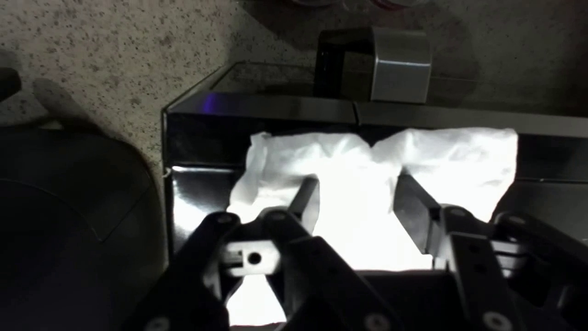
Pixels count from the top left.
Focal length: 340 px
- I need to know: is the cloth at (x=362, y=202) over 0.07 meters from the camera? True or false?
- True
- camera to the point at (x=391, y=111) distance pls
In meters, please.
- 0.172 meters
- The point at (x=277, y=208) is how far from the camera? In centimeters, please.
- 13.2 centimeters
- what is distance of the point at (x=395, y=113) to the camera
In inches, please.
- 6.7 inches
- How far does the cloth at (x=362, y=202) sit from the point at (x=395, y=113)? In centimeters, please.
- 4.8 centimeters
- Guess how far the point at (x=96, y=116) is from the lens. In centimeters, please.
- 42.0 centimeters
